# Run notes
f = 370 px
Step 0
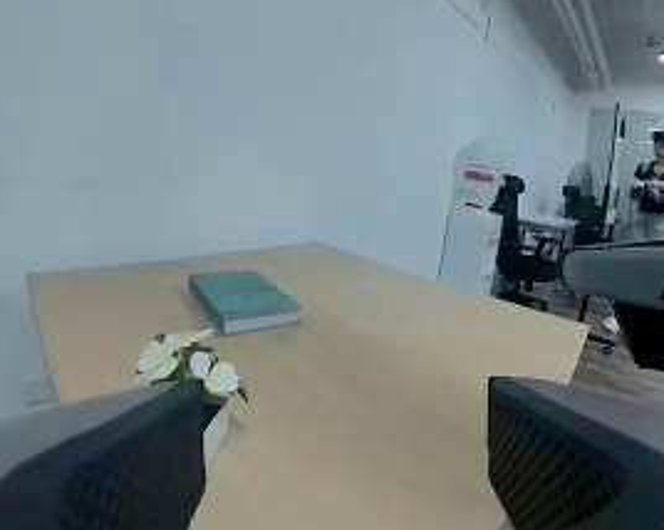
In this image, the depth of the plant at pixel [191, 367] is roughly 0.34 meters.
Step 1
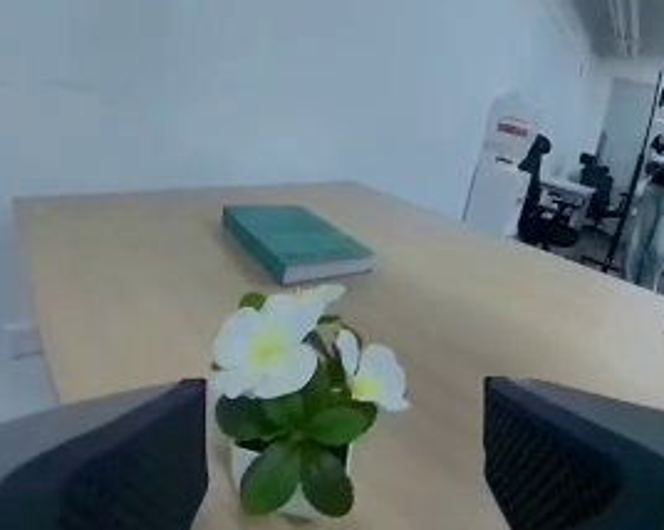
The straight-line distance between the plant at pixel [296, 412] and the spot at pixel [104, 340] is 0.26 meters.
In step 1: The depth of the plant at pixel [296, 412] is 0.16 meters.
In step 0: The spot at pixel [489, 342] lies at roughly 0.74 meters from the camera.
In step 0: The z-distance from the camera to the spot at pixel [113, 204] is 0.91 meters.
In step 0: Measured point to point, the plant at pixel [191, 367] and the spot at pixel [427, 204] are 1.95 meters apart.
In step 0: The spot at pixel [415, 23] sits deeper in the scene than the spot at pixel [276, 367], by 1.00 meters.
